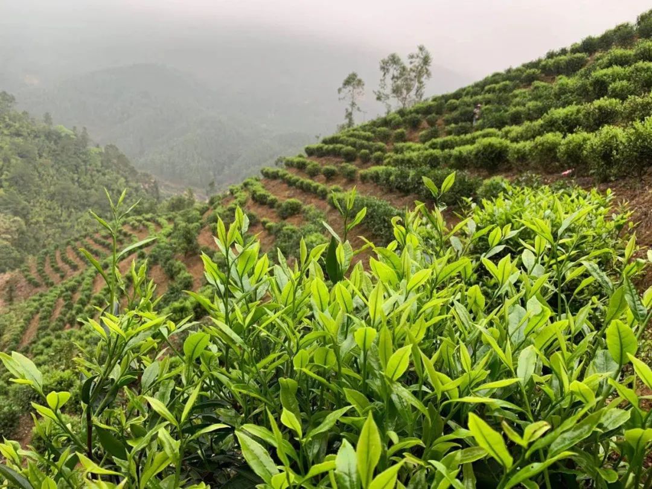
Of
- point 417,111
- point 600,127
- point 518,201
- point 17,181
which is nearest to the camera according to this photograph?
point 518,201

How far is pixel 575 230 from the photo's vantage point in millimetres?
2080

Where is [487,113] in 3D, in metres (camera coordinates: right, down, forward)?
(6.14, -5.00, 13.76)

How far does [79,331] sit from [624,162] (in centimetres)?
1775

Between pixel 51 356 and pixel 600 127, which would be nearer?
pixel 600 127

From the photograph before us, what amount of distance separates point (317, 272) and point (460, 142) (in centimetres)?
1198

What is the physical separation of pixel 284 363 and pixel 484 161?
8.30 metres

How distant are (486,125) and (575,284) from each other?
12066 millimetres

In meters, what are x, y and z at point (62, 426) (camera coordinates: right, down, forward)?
(-0.53, 0.36, 0.72)

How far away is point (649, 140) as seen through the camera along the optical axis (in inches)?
153

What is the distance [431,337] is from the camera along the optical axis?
0.93m

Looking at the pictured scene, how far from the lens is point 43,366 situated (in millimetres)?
12391

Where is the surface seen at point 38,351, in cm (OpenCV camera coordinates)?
(-1248, 466, 1572)

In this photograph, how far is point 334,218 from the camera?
34.3ft

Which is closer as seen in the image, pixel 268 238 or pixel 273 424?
pixel 273 424

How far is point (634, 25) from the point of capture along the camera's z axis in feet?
47.6

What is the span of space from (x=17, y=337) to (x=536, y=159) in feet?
84.7

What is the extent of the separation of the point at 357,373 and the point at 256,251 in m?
0.40

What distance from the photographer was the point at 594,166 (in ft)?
15.0

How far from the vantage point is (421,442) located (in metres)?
0.60

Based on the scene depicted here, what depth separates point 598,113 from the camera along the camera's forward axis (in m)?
6.62

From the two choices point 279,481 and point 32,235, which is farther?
point 32,235

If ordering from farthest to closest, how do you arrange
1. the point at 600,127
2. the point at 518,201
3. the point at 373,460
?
1. the point at 600,127
2. the point at 518,201
3. the point at 373,460
